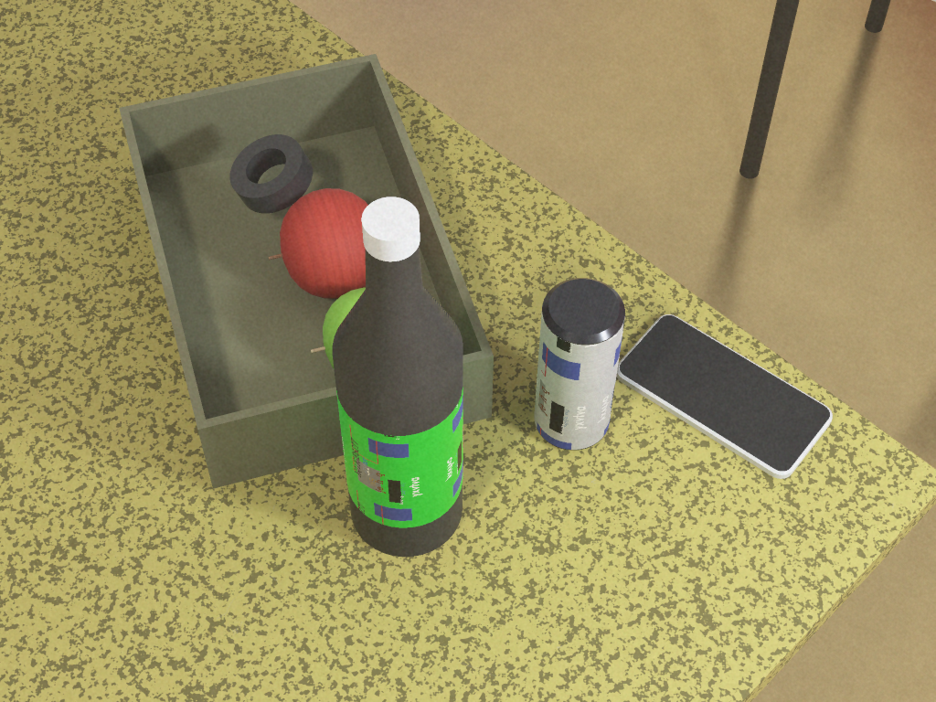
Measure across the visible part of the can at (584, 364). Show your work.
Actual span ≈ 5.1 cm
Edges: (539, 360), (617, 367)
Apparent span = √((617 − 539)² + (367 − 360)²) = 78 px
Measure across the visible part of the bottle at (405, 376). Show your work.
Actual span ≈ 7.4 cm
Edges: (335, 376), (462, 376)
Apparent span = 462 − 335 = 127 px
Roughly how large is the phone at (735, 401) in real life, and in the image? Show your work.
Actual span ≈ 14.4 cm
Edges: (639, 341), (810, 448)
Apparent span = √((810 − 639)² + (448 − 341)²) = 202 px
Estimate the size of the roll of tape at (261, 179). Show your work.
Actual span ≈ 5.6 cm
Edges: (239, 195), (303, 152)
Apparent span = √((303 − 239)² + (195 − 152)²) = 77 px
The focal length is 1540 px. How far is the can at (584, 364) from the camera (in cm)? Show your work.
Depth = focal length × actual span / apparent span = 1540 × 5.1 / 78 = 100.7 cm
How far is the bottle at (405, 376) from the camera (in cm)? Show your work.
Depth = focal length × actual span / apparent span = 1540 × 7.4 / 127 = 89.7 cm
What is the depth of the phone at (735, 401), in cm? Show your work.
Depth = focal length × actual span / apparent span = 1540 × 14.4 / 202 = 109.8 cm
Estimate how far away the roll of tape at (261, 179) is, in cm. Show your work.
Depth = focal length × actual span / apparent span = 1540 × 5.6 / 77 = 112.0 cm
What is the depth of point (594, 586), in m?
1.010
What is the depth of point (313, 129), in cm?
122.7
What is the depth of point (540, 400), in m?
1.042
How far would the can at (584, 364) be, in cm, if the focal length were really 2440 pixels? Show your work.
Depth = focal length × actual span / apparent span = 2440 × 5.1 / 78 = 159.5 cm
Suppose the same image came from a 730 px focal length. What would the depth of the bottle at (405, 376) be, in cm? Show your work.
Depth = focal length × actual span / apparent span = 730 × 7.4 / 127 = 42.5 cm
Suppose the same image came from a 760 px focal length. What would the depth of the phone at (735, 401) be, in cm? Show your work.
Depth = focal length × actual span / apparent span = 760 × 14.4 / 202 = 54.2 cm
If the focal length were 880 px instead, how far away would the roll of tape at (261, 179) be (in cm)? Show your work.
Depth = focal length × actual span / apparent span = 880 × 5.6 / 77 = 64.0 cm
